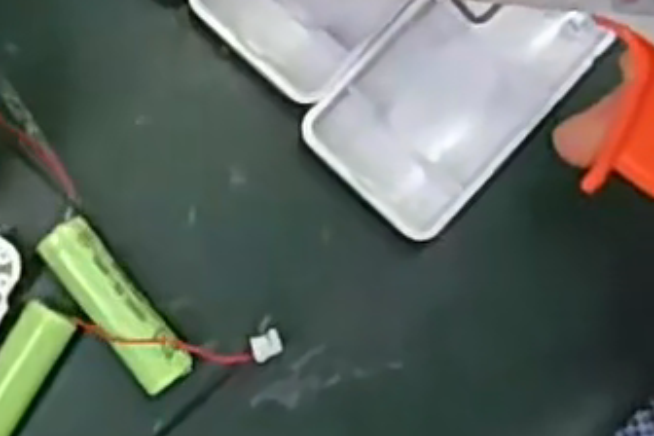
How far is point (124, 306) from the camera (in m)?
0.32
